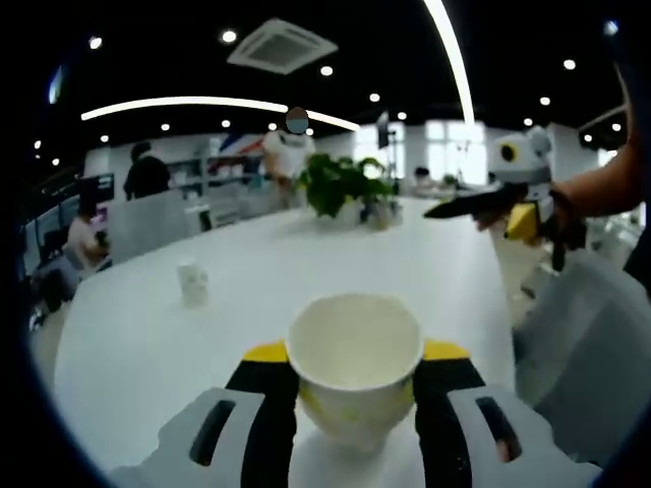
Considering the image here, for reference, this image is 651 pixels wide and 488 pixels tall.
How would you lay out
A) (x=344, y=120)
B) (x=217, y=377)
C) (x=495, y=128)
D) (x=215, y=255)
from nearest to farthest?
(x=217, y=377) → (x=215, y=255) → (x=495, y=128) → (x=344, y=120)

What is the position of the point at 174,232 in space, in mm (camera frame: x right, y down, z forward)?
(-841, -87, 806)

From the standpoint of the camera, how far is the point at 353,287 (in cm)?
40.3

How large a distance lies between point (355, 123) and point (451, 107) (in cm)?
274.6

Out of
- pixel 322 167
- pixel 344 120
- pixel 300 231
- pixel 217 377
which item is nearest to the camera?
pixel 217 377

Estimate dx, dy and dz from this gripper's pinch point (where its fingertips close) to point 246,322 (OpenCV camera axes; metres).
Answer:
(-0.154, 0.062, 0.174)

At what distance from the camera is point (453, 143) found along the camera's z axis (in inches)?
178.40

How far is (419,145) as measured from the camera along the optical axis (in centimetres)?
500.6

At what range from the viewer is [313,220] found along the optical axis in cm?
104.2

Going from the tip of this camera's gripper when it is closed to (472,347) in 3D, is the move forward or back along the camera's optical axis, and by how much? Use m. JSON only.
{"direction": "forward", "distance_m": 0.105}

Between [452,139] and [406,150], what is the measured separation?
1292mm

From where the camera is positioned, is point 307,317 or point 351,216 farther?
point 351,216

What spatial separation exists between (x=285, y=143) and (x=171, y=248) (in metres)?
1.150

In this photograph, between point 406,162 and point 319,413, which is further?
point 406,162

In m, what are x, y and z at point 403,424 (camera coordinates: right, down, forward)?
(0.051, 0.159, 0.146)

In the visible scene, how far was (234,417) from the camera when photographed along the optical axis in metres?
0.048

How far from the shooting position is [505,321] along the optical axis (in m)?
0.263

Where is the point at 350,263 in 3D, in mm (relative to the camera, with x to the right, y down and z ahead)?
(8, 32, 514)

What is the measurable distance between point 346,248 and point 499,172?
0.454m

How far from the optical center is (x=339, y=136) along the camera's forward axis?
5.939 m

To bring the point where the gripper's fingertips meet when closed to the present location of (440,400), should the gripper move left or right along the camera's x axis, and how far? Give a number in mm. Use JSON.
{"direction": "right", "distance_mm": 32}

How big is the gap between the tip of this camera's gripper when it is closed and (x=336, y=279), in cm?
31.5

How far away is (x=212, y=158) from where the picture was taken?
4141 mm

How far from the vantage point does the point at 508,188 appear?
22.6cm

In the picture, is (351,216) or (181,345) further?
(351,216)

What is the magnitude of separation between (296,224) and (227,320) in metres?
0.701

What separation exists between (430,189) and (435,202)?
2.157 m
